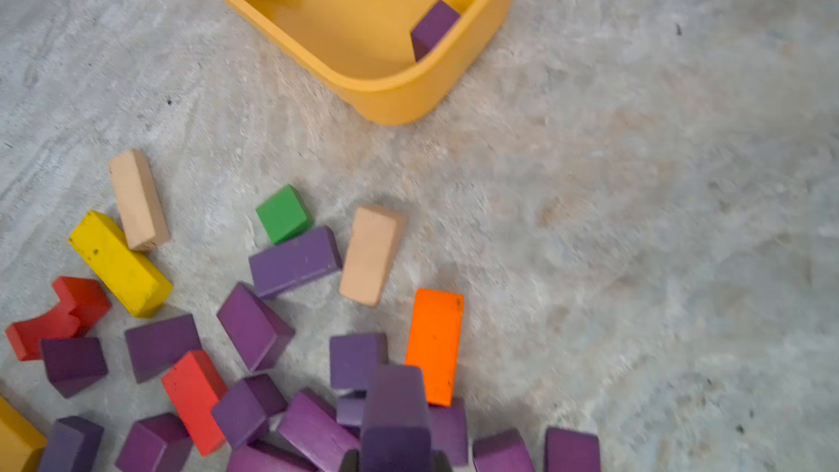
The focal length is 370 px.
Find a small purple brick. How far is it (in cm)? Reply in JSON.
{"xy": [259, 334], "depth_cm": 24.1}
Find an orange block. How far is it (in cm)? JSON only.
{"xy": [438, 307], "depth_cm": 21.5}
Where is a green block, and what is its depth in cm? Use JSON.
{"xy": [285, 218], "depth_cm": 25.5}
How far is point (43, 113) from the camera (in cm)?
33.1
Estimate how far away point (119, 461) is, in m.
0.239
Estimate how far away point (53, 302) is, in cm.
29.7
